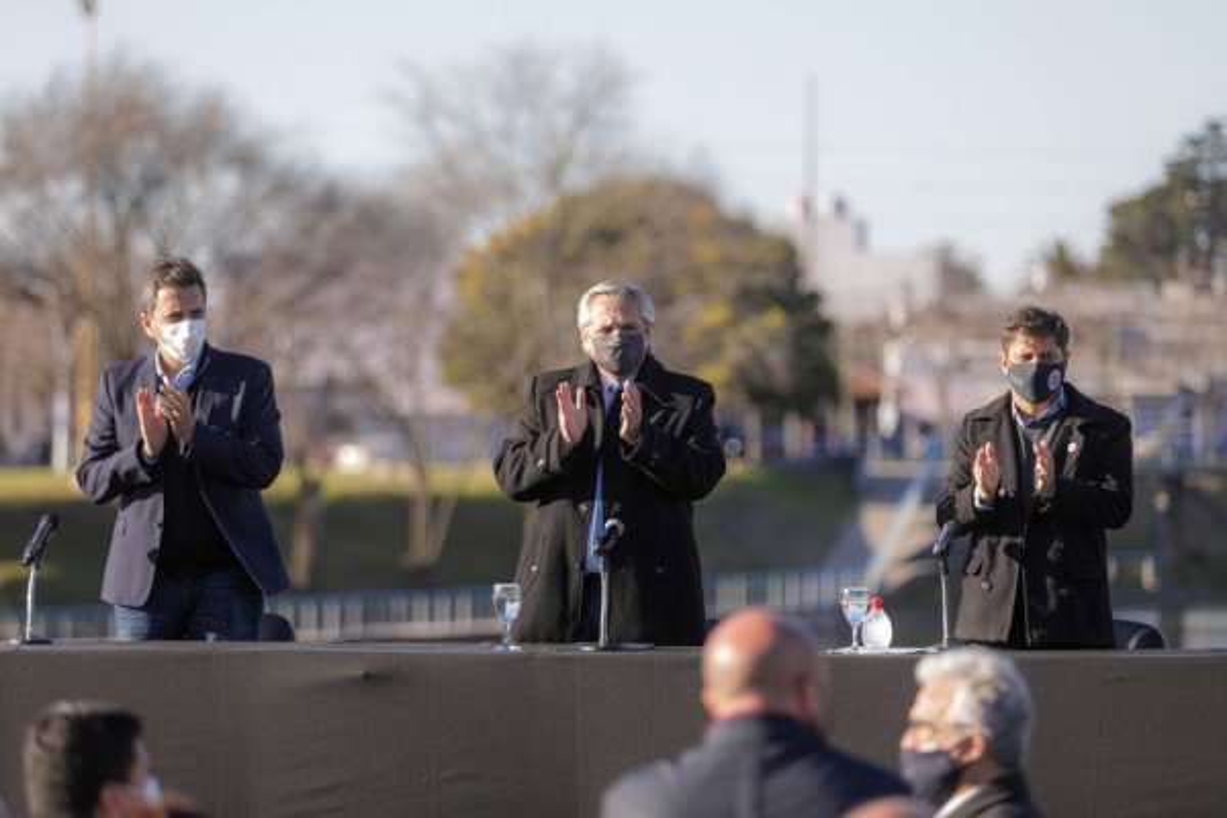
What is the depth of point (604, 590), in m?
14.774
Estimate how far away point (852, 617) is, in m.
14.920
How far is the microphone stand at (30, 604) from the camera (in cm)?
1474.8
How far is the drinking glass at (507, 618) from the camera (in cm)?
1472.1
